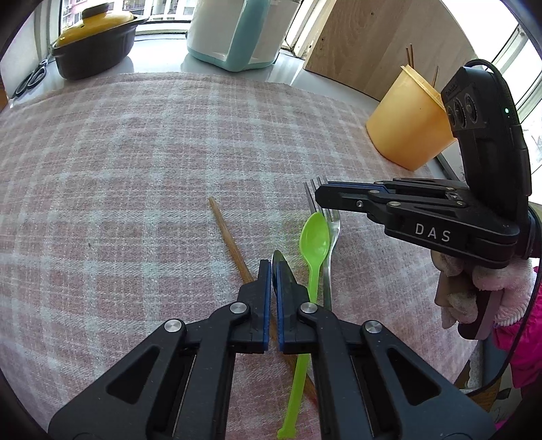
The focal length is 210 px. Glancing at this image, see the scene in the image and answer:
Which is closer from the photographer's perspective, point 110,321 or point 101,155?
point 110,321

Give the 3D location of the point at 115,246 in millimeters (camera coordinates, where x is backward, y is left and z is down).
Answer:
(-115, 110, 23)

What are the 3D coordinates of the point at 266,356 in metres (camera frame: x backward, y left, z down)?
(-0.118, 0.004, 0.097)

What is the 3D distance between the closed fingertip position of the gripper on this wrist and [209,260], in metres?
0.043

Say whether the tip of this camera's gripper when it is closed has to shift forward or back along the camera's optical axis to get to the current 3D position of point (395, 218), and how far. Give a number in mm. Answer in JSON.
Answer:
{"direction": "back", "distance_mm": 32}

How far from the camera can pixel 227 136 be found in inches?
7.68

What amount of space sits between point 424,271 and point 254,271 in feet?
0.732

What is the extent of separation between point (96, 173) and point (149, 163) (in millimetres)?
53

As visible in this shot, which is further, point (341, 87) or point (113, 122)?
point (341, 87)

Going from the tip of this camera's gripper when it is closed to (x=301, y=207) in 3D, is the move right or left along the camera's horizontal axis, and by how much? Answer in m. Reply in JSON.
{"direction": "right", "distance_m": 0.027}

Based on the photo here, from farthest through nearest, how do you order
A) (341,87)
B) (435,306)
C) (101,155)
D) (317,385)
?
(341,87), (435,306), (101,155), (317,385)

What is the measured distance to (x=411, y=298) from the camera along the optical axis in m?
0.183

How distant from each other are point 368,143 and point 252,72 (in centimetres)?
22.0

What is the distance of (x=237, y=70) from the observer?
250mm

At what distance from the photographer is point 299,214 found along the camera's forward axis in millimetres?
181

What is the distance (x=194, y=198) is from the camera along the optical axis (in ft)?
0.506

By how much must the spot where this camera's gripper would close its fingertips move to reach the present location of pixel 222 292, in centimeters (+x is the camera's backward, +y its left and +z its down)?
(0.0, 3.3, 1.8)

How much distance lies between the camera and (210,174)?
16.9 centimetres

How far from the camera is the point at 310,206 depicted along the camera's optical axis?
7.48 inches

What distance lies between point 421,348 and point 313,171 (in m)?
0.246

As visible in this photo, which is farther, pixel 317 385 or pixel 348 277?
pixel 348 277

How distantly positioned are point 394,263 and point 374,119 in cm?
23.5

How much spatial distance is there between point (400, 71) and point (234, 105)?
48.5 centimetres

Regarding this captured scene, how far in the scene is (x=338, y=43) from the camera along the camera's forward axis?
0.319m

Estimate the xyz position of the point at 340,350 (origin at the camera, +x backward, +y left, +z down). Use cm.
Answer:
(-5.5, -2.2, 4.5)

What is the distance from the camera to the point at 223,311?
2.98 inches

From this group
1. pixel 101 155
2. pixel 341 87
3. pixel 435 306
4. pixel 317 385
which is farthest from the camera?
pixel 341 87
